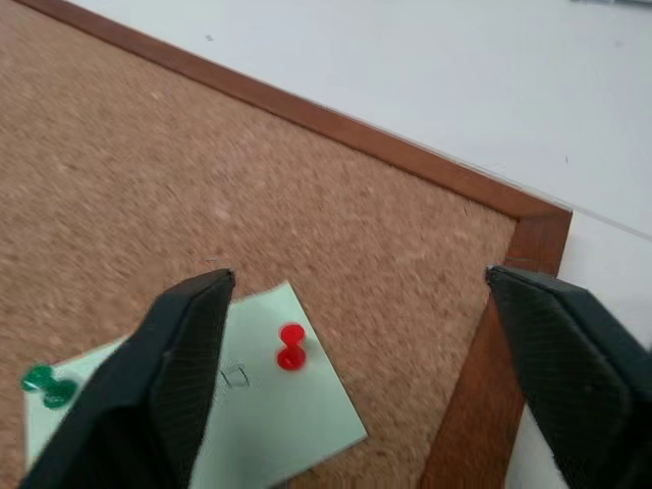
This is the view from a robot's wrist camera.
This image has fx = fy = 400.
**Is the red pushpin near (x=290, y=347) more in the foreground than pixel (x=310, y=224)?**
yes

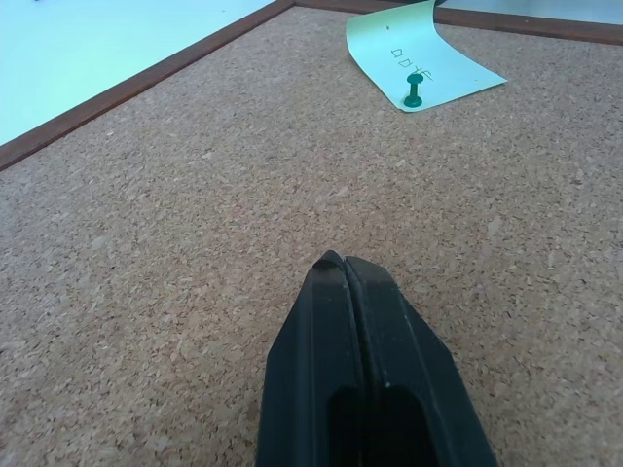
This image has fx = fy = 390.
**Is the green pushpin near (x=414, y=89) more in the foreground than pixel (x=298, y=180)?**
no

